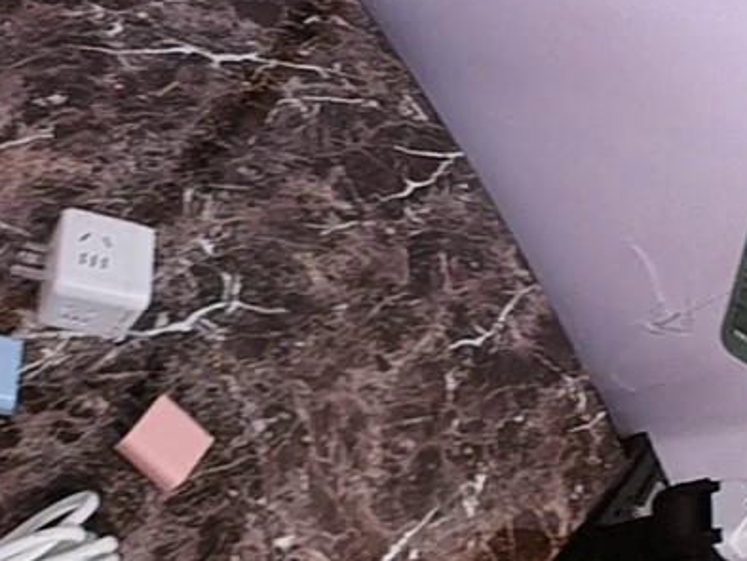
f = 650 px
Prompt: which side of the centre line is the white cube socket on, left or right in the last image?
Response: left

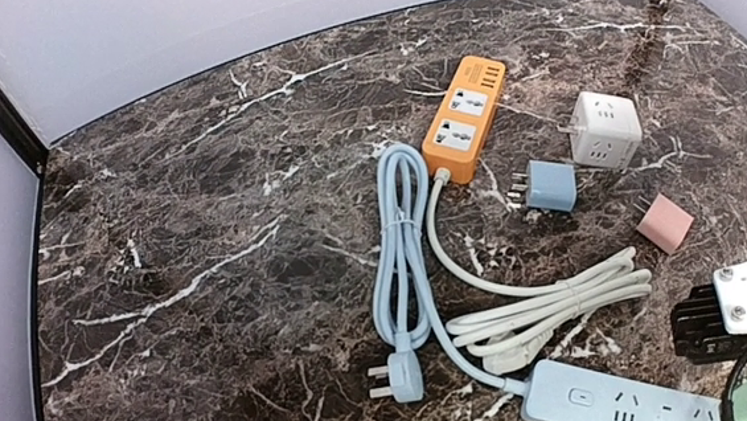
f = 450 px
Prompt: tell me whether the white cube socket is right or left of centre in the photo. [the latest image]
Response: right

